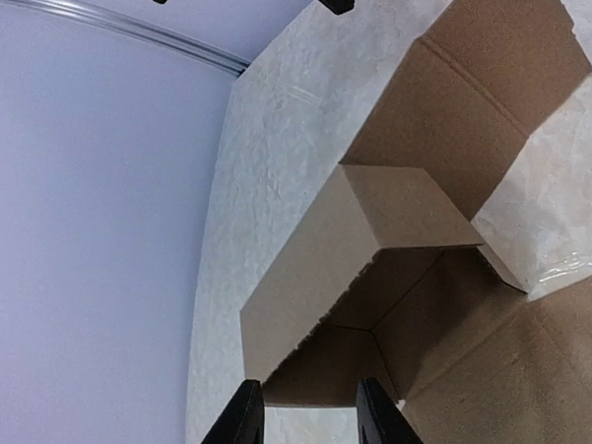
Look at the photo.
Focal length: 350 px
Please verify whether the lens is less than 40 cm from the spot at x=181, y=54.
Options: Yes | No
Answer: No
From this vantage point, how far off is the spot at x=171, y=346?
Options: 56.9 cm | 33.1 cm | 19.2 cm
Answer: 56.9 cm
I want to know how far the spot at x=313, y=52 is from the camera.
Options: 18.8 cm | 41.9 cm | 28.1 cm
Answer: 41.9 cm
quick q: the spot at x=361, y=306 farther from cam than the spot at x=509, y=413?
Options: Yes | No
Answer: Yes
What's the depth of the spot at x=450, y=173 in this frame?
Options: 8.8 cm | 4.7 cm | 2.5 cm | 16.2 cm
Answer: 16.2 cm
